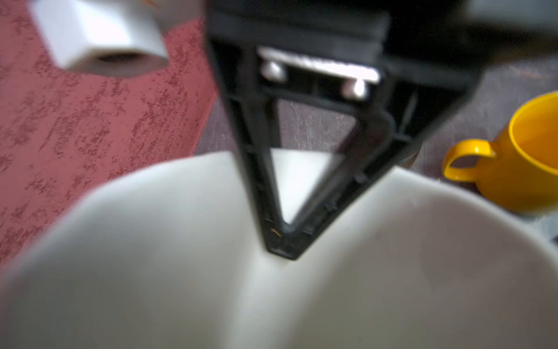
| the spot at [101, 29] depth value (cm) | 6.6 |
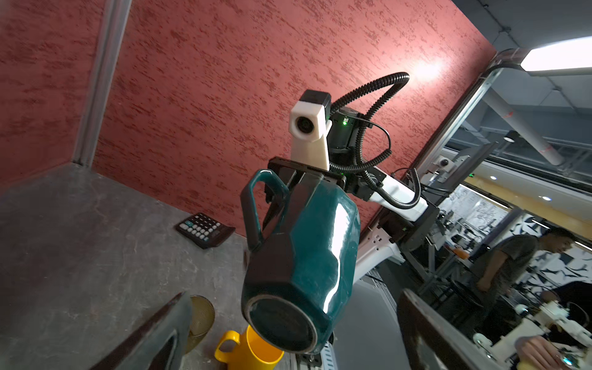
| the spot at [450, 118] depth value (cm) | 73.6 |
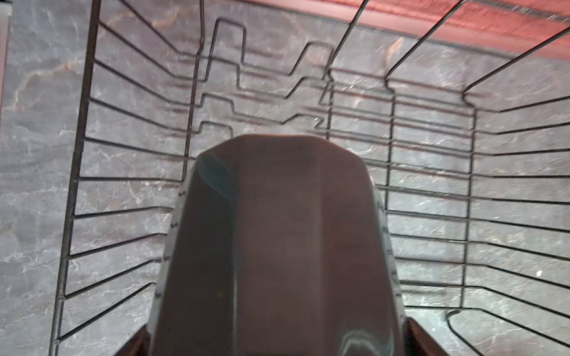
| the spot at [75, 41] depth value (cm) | 28.6 |
